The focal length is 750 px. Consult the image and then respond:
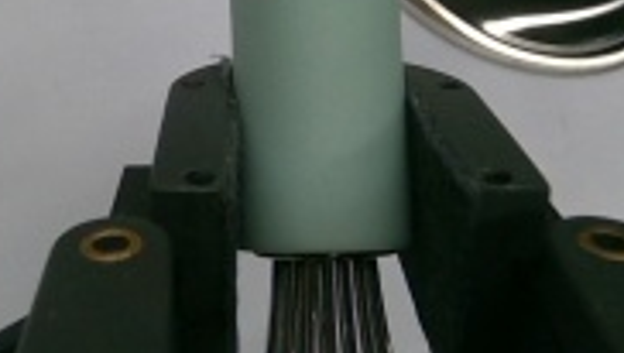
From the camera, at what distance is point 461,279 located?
0.082m

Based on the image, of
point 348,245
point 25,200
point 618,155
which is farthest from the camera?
point 618,155

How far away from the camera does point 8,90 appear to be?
22.0cm

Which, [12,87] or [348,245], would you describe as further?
[12,87]

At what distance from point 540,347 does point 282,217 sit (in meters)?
0.032

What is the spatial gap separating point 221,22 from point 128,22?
31mm

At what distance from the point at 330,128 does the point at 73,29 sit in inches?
6.65

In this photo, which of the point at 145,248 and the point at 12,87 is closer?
the point at 145,248

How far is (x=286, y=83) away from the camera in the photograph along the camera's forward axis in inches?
3.53

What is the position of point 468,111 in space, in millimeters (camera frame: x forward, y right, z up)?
(95, 19, 8)

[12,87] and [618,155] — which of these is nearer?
[12,87]

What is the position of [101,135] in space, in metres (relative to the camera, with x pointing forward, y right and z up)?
(0.222, -0.065, 0.013)

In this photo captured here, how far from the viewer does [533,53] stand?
0.274 m

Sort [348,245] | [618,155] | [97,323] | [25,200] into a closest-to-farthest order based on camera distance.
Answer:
[97,323], [348,245], [25,200], [618,155]

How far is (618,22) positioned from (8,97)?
0.224 metres

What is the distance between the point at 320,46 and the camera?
89mm

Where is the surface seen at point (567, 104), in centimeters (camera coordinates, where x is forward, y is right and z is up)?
(27.3, 9.0, 2.6)

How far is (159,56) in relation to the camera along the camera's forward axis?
23.8 cm

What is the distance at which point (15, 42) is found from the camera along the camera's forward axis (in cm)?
22.6

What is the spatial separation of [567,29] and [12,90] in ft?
0.653

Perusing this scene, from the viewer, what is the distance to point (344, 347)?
94mm

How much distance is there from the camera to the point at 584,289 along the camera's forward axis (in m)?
0.070
